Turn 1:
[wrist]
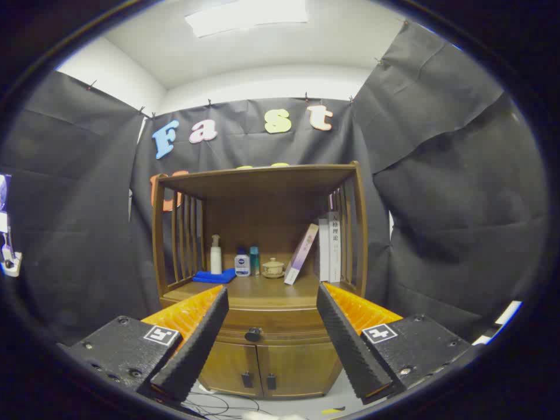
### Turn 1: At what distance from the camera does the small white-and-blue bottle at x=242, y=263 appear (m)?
0.720

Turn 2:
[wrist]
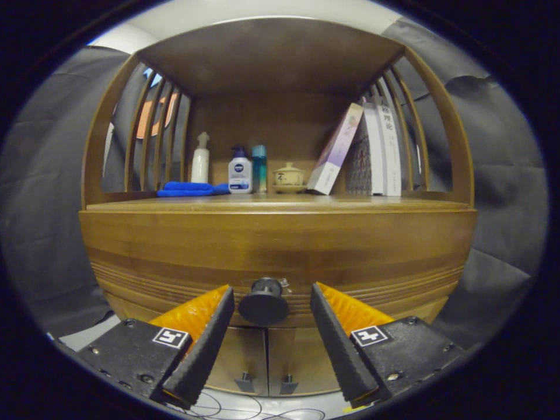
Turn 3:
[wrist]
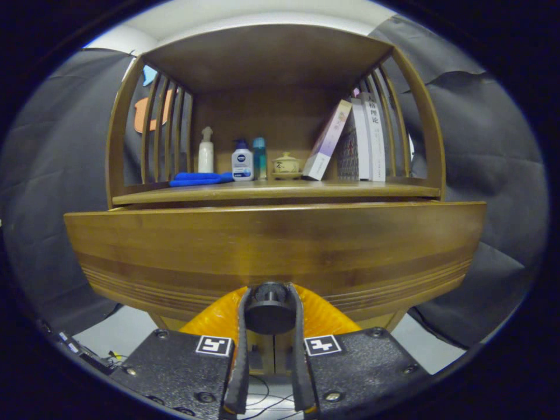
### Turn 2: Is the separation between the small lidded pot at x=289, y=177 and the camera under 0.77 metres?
Yes

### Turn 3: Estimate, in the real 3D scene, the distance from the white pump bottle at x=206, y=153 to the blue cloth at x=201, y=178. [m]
0.132

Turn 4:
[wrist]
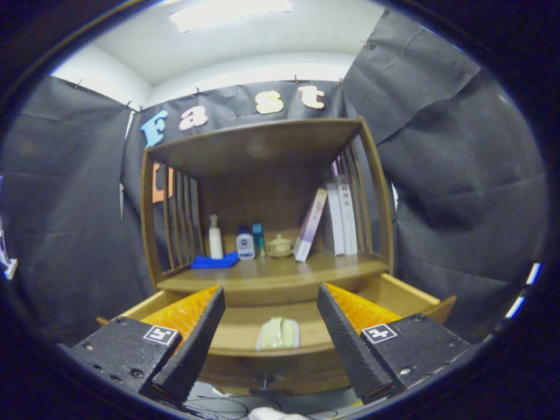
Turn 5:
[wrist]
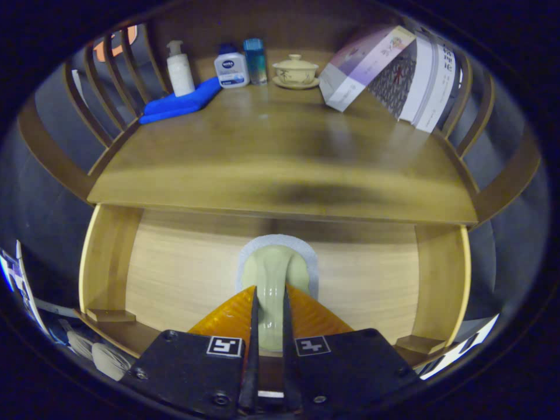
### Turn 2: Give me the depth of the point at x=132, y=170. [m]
0.269

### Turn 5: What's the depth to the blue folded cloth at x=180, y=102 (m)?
0.241

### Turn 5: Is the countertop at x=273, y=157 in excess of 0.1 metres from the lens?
Yes

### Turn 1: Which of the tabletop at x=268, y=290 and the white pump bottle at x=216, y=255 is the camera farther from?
white pump bottle

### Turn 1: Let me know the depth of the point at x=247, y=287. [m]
0.569

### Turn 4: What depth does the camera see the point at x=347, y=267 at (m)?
0.410

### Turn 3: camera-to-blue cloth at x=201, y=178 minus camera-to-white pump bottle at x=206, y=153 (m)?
-0.076

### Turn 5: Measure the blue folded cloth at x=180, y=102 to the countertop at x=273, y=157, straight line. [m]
0.235

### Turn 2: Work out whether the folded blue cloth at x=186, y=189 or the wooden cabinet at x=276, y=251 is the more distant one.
folded blue cloth

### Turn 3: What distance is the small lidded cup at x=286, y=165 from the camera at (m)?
0.482

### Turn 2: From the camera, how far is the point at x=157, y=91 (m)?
0.274

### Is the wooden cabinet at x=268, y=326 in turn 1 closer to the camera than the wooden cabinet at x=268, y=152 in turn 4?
Yes

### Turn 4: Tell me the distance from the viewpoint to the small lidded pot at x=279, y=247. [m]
0.618

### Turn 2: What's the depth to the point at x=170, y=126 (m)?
0.378

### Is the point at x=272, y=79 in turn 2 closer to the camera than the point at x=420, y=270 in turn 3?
No

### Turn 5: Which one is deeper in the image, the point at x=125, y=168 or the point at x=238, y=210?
point at x=125, y=168

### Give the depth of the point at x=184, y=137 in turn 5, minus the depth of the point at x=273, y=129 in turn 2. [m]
-0.270

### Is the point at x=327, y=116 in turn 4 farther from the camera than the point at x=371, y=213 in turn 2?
Yes

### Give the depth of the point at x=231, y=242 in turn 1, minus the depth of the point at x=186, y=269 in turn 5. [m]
0.540

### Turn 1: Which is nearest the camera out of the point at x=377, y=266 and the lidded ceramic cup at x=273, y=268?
lidded ceramic cup at x=273, y=268

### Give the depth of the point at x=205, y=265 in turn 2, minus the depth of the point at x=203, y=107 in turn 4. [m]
-1.013

